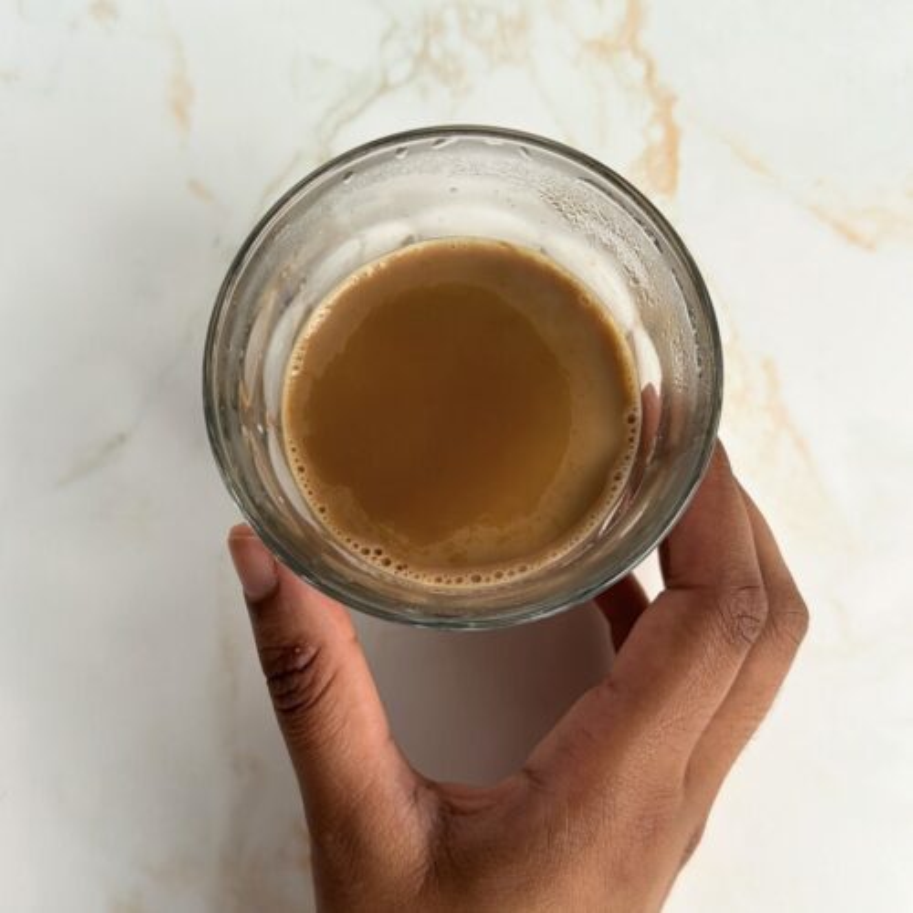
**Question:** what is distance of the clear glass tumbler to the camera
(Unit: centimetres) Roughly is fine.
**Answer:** about 31 cm

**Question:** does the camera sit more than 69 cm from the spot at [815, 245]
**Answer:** no

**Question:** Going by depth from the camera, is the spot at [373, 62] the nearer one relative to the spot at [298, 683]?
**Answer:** no

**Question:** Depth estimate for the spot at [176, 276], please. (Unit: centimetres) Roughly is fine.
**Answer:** about 31 cm

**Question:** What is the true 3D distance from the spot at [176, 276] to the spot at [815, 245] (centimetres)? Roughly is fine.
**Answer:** about 12 cm

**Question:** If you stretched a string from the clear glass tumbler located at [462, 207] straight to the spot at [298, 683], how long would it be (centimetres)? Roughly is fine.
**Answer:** about 9 cm

